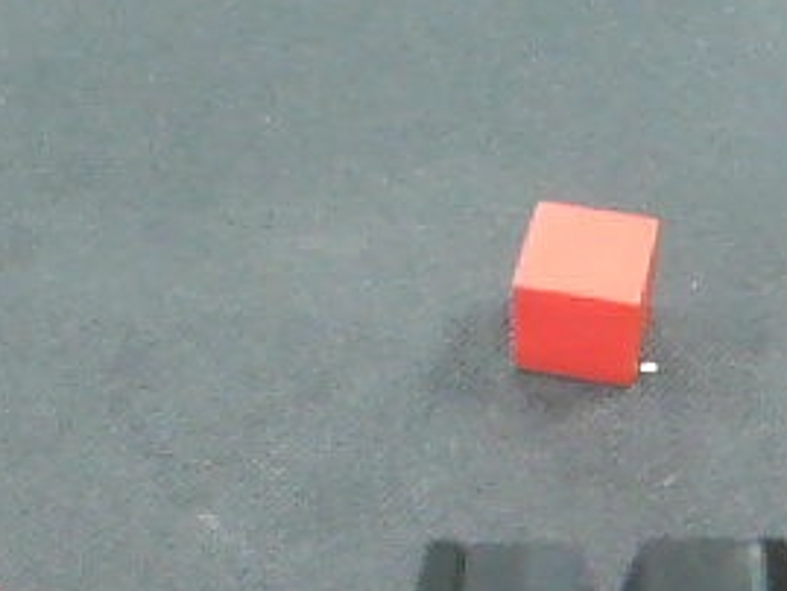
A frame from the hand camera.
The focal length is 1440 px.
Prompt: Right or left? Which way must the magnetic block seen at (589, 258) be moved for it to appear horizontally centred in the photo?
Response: left

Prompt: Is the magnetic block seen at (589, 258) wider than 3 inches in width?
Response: no

